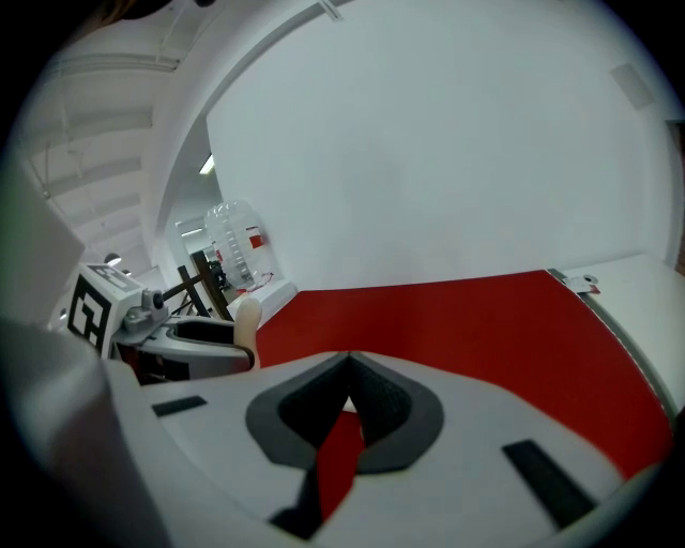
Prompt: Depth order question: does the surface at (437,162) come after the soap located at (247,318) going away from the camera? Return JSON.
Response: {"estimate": true}

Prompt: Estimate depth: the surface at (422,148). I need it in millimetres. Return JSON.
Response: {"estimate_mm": 418}

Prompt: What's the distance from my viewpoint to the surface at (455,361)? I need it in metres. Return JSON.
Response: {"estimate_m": 0.283}

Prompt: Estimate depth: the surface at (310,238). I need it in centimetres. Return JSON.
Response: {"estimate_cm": 71.3}

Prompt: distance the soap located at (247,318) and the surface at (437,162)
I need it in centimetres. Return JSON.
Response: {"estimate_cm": 62.5}

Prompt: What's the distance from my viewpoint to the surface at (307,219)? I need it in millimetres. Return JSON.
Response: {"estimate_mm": 682}

